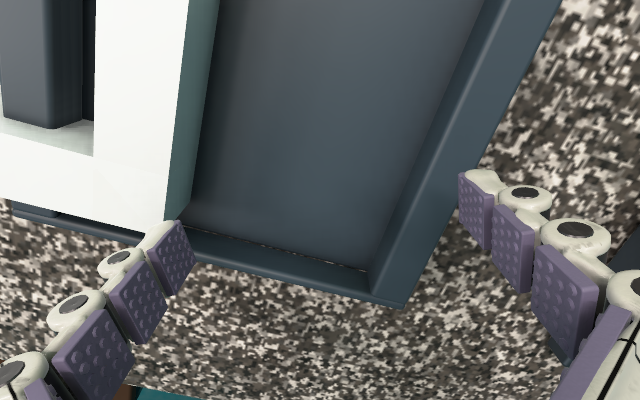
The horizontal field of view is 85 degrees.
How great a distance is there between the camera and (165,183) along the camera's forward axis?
170 mm

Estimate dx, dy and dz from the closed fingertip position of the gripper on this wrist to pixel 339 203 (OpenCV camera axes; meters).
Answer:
(0.013, -0.006, 0.072)

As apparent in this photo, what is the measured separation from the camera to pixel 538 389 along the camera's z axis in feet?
1.02

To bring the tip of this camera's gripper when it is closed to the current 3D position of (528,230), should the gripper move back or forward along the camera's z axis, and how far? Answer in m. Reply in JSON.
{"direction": "back", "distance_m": 0.053}

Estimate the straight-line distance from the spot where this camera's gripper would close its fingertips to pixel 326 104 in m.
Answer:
0.08

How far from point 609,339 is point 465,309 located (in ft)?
0.74

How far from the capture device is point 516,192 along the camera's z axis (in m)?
0.11

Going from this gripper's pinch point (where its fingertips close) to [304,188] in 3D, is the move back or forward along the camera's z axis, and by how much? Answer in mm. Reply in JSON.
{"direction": "forward", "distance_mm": 68}

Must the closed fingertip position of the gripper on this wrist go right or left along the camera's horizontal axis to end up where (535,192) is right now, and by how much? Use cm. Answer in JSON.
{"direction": "right", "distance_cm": 6.9}

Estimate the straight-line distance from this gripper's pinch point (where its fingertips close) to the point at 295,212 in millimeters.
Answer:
77

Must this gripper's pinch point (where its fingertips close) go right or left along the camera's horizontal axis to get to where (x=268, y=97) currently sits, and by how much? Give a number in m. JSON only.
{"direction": "left", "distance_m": 0.028}

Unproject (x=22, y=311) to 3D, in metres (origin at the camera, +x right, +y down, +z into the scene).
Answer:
(-0.237, 0.089, 0.279)

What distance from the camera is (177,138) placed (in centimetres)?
16.7

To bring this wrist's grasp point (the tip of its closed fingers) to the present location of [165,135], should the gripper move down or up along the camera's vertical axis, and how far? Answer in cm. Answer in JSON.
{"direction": "up", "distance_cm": 3.8}

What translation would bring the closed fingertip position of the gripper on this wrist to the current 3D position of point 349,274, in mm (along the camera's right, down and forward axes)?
(20, 41, 84)

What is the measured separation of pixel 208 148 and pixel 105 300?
117 millimetres

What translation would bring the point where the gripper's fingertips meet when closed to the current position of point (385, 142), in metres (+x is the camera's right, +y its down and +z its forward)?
(0.039, -0.042, 0.055)

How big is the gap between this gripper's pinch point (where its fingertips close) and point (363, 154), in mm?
73

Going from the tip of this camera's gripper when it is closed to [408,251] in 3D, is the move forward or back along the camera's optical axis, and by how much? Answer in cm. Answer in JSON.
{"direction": "forward", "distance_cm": 5.6}

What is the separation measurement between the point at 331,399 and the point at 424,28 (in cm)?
30.7
